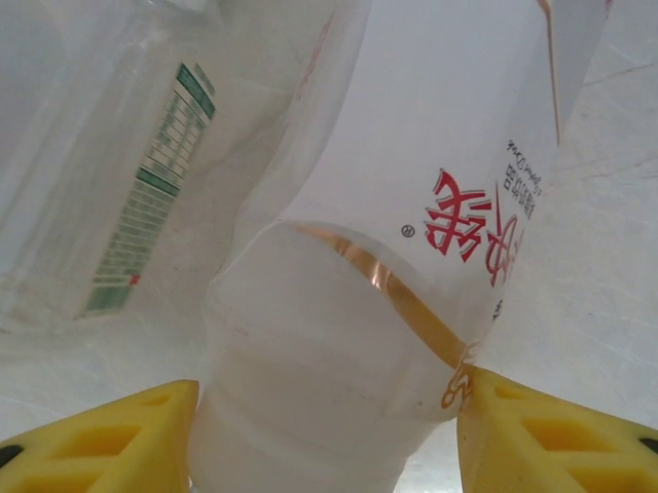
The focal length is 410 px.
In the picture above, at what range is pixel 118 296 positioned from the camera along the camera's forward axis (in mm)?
115

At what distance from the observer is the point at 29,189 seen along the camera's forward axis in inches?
5.74

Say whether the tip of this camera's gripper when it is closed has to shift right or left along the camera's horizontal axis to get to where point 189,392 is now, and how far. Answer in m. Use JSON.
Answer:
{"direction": "left", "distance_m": 0.028}

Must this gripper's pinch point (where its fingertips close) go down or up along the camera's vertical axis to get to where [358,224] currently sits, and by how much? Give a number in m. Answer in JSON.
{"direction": "up", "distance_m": 0.039}

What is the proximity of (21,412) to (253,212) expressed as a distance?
0.427ft

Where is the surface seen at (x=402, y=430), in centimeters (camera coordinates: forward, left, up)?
(7.3, -1.4, -3.3)

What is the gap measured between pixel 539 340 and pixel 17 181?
19.1 cm

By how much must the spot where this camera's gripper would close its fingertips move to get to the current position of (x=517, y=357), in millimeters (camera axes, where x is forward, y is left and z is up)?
(39, -63, -1)

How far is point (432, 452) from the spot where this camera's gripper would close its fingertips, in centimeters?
6.1

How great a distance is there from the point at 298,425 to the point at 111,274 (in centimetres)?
6.7

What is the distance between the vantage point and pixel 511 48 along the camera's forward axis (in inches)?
2.81

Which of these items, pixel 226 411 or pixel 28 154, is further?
pixel 28 154

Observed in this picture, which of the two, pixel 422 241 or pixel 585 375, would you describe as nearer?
pixel 422 241

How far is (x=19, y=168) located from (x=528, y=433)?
0.177 metres

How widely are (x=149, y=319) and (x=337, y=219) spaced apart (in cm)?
9.9

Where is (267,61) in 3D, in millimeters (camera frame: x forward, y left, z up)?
(142, 20, 66)

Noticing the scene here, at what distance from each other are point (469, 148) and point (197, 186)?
0.100 metres

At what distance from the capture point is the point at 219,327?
7.6cm

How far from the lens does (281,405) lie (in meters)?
0.072

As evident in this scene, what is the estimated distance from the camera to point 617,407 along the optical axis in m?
0.128

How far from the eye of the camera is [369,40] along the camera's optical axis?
0.075 meters

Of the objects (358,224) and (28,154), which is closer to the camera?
(358,224)

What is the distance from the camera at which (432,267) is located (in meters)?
0.070

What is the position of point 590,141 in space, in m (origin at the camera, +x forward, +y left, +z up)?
(0.133, -0.089, 0.036)

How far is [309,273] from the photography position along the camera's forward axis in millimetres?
72
